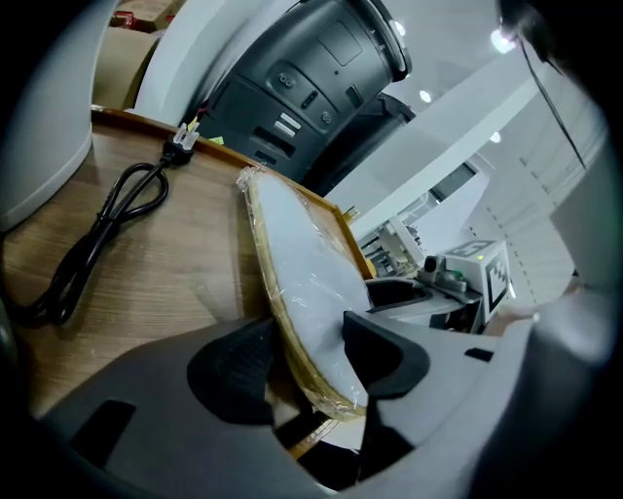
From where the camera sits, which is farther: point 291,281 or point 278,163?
point 278,163

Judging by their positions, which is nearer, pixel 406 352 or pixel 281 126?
pixel 406 352

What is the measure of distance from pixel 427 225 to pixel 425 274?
18.910 ft

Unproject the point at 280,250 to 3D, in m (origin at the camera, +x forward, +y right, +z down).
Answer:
(0.105, -0.021, 0.005)

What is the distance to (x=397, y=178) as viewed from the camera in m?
0.52

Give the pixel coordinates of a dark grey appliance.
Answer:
[312,78]

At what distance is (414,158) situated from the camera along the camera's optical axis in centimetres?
47.6

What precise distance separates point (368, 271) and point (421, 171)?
0.52 m

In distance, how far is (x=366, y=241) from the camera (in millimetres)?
1391

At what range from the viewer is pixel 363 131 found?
0.77m

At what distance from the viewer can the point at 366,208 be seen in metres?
0.60

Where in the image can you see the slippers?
(296, 263)

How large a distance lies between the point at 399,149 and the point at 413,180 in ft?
0.54

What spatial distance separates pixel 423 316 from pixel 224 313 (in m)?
0.14

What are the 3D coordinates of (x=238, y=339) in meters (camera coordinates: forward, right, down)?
(0.055, -0.032, 0.043)

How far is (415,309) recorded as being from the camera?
97 millimetres

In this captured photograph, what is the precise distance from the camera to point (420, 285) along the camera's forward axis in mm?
150

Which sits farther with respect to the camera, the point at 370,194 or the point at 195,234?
the point at 370,194

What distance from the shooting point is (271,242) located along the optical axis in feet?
0.34
